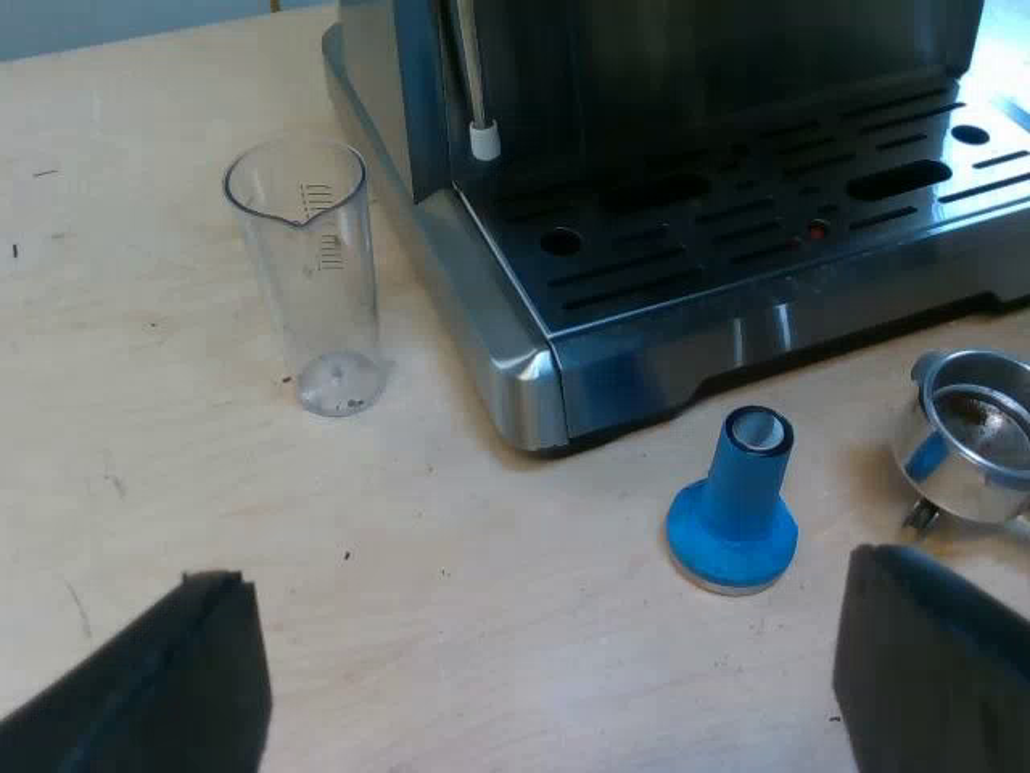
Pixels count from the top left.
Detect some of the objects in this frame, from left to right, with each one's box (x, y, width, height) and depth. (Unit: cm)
1. clear plastic measuring cup: [224, 138, 162, 279], 39.6 cm
2. silver espresso machine: [323, 0, 707, 451], 44.6 cm
3. blue coffee tamper: [666, 406, 132, 190], 36.6 cm

